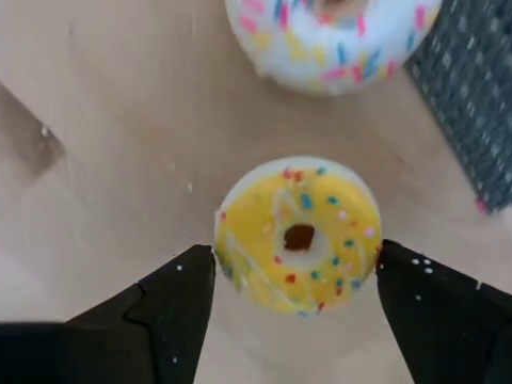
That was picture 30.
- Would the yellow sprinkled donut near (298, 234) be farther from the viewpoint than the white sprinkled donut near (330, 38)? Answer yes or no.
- yes
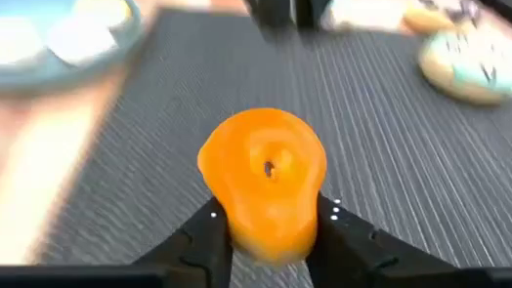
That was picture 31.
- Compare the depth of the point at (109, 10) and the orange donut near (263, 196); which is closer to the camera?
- The orange donut near (263, 196), it seems.
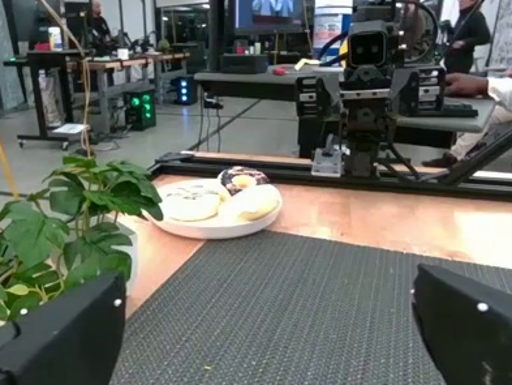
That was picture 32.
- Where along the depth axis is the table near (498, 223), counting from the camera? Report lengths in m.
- It's 0.617 metres away.
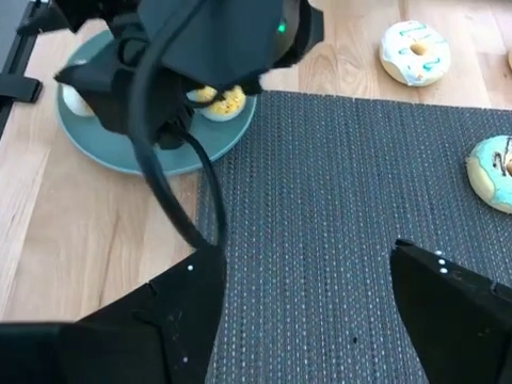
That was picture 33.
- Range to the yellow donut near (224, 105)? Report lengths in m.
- I'd estimate 0.328 metres.
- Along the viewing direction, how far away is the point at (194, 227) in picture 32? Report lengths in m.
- That's 0.536 metres.
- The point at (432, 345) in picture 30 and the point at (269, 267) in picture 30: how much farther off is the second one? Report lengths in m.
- About 0.021 metres.
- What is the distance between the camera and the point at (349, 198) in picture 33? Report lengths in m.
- Close to 0.327 metres.
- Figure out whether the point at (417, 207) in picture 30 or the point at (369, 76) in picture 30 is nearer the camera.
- The point at (369, 76) in picture 30 is nearer the lens.
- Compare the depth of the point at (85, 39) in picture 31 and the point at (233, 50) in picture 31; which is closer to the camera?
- That's the point at (85, 39) in picture 31.
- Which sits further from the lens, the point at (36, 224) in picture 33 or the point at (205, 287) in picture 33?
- The point at (36, 224) in picture 33, I'd say.
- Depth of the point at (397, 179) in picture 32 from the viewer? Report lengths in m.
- It's 0.740 metres away.
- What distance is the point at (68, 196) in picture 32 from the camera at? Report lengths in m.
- I'd say 0.355 metres.
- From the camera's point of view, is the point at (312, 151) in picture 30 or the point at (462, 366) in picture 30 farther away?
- My answer is the point at (312, 151) in picture 30.
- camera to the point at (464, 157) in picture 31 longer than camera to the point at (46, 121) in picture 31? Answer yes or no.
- yes
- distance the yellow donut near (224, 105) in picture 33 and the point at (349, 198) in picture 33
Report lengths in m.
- It comes to 0.148 metres.
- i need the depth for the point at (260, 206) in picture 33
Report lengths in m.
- The point at (260, 206) in picture 33 sits about 0.316 metres away.
